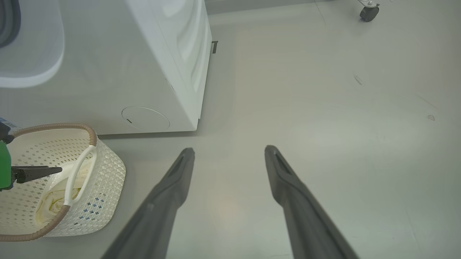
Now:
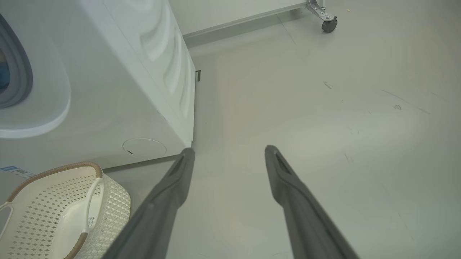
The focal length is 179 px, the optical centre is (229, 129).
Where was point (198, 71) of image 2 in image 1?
[214, 42]
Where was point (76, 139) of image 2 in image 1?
[71, 97]
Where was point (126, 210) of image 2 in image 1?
[119, 183]
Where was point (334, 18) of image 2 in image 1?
[376, 5]
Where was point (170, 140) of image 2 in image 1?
[176, 114]
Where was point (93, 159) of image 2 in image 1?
[87, 122]
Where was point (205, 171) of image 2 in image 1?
[208, 153]
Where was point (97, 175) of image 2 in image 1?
[90, 142]
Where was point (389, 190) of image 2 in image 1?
[407, 208]
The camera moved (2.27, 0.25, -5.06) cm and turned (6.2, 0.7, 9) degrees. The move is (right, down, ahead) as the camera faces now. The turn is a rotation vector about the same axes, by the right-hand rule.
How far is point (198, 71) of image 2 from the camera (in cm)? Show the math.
In image 1: (214, 42)
Lens distortion: small
Corrected for the turn = (214, 42) rotated by (-6.2, -0.7, -9) degrees = (201, 68)
Shift in x = 201 - 198 = 3 px, too small to triangulate
Depth ≈ 79.3 cm
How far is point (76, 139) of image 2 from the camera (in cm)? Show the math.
In image 1: (71, 97)
Lens distortion: small
Corrected for the turn = (71, 97) rotated by (-6.2, -0.7, -9) degrees = (66, 142)
Shift in x = 66 - 76 = -10 px
Pixels from centre = 66 - 229 = -163 px
Depth = (focal length * move right - pixels from centre * move ahead) / shift = (179 * 2.27 - (-163) * (-5.06)) / (-10) = (406.33 - 824.78) / (-10) = -418.45 / (-10) = 41.8 cm
